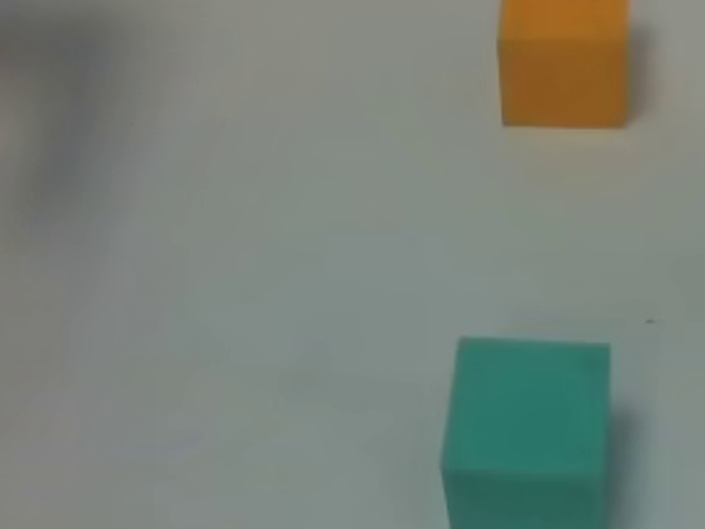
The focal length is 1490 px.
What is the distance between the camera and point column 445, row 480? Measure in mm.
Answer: Roughly 369 mm.
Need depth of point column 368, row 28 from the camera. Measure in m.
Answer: Roughly 0.531 m.
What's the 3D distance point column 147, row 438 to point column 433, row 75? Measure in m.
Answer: Roughly 0.165 m.
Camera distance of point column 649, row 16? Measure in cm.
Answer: Roughly 51.8 cm.
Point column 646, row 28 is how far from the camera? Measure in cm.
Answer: Roughly 51.4 cm.
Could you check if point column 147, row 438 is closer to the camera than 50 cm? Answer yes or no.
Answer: Yes.
